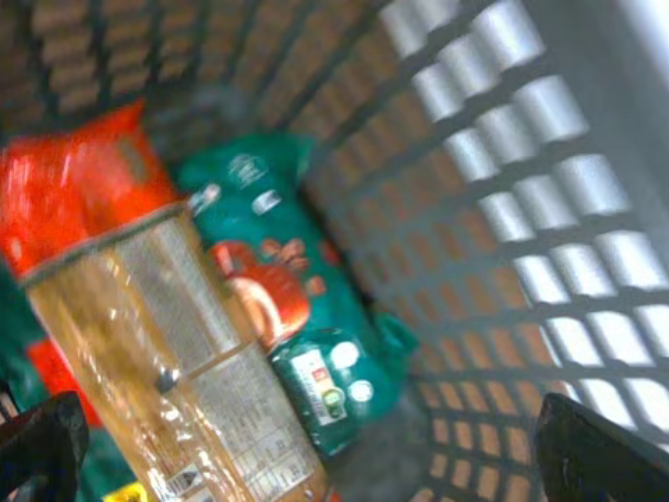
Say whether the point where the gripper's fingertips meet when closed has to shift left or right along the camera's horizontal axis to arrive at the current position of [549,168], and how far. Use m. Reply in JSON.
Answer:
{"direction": "right", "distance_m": 0.099}

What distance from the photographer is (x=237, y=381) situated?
0.773 feet

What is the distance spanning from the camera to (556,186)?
0.669ft

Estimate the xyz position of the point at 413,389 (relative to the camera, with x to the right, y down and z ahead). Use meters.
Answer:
(0.061, 0.109, 0.359)

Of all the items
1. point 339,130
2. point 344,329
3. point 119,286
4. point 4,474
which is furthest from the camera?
point 339,130

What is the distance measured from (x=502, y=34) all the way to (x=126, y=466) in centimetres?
27.6

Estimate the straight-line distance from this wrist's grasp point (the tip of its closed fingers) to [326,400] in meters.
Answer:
0.181

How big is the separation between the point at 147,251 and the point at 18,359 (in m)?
0.102

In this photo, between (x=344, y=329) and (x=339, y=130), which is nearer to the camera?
(x=344, y=329)

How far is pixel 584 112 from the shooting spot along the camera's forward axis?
0.181m

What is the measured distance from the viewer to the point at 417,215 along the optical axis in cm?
27.6

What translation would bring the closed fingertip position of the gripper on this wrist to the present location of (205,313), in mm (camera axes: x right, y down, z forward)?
(-62, -2, 137)

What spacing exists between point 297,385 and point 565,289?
0.151 m

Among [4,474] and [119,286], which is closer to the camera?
[4,474]

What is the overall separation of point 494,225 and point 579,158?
0.057 m

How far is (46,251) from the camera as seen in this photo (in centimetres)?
20.7

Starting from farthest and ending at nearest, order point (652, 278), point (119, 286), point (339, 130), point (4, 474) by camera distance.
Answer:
point (339, 130)
point (119, 286)
point (652, 278)
point (4, 474)

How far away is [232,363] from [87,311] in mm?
76

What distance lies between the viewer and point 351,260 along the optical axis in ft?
1.144

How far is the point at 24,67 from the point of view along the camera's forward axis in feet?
0.771

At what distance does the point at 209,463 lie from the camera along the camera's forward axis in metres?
0.227

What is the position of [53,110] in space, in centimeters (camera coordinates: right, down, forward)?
(-17.7, -8.8, 27.4)

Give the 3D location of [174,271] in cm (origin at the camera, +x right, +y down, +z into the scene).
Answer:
(-8.1, 1.0, 22.6)

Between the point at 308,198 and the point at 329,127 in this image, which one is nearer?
the point at 329,127

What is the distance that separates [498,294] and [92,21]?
269mm

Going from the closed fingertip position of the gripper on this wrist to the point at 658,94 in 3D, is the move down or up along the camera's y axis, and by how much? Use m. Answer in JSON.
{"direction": "up", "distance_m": 0.090}

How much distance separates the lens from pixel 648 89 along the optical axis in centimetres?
16.3
